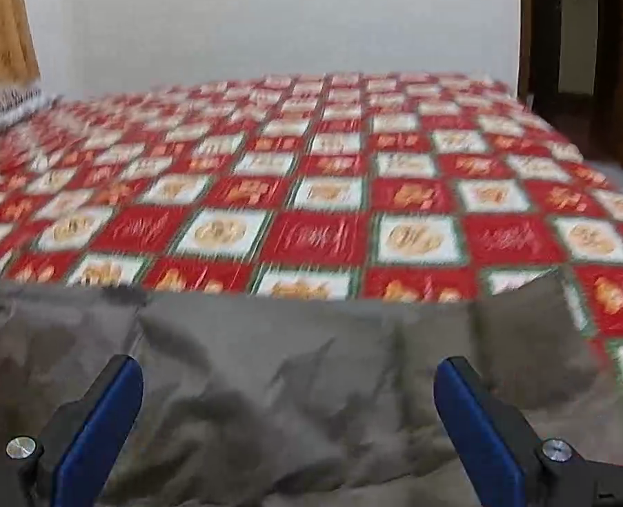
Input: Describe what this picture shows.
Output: A gripper's two fingers reach toward wrinkled grey material in front of a wide surface, likely a bed, covered with a red and white checked cloth, with a pale wall and a dark doorway behind.
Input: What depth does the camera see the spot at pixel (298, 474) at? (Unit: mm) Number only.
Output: 187
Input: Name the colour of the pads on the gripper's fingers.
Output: The pads are blue.
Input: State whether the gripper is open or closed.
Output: The gripper is open.
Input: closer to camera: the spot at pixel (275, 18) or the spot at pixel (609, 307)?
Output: spot at pixel (609, 307)
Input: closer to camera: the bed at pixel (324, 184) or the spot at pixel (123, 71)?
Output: bed at pixel (324, 184)
